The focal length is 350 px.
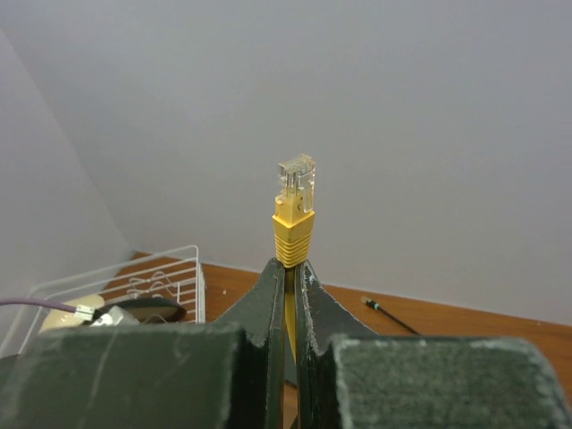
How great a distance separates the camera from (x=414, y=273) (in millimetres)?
726

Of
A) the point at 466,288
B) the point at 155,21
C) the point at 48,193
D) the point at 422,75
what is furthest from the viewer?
the point at 48,193

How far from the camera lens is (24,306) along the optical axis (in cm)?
79.4

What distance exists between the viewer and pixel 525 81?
444 millimetres

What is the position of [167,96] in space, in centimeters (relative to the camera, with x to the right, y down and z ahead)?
(-23.6, -23.2, 65.8)

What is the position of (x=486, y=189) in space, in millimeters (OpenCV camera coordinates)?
(309, -48, 557)

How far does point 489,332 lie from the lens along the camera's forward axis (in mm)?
33

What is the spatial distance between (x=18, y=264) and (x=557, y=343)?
1123 mm

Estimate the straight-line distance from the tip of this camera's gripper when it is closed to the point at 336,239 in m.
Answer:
0.600

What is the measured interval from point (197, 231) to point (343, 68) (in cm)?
56.2

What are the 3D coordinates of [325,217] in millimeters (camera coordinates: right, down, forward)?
(66, -5, 712)

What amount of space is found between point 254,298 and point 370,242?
64.1cm

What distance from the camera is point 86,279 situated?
934mm

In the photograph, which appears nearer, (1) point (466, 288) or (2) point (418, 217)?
(2) point (418, 217)

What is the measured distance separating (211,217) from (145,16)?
0.429 m

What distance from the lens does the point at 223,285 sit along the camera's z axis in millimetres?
885

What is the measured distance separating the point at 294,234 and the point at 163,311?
676mm

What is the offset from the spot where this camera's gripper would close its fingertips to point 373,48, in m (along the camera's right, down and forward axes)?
(0.112, -0.254, 0.332)

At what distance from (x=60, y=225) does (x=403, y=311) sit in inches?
32.97

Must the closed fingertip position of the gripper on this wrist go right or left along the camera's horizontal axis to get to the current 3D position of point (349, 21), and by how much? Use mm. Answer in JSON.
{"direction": "right", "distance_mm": 78}

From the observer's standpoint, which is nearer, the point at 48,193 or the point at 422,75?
the point at 422,75

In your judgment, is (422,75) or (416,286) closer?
(422,75)

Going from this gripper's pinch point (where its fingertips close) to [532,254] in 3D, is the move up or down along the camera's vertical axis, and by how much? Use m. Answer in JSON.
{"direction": "down", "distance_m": 0.042}

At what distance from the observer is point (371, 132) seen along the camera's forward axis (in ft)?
1.847

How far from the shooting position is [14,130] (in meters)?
0.740

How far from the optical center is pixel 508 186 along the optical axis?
0.540m

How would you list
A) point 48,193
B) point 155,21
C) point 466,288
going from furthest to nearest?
point 48,193 > point 466,288 > point 155,21
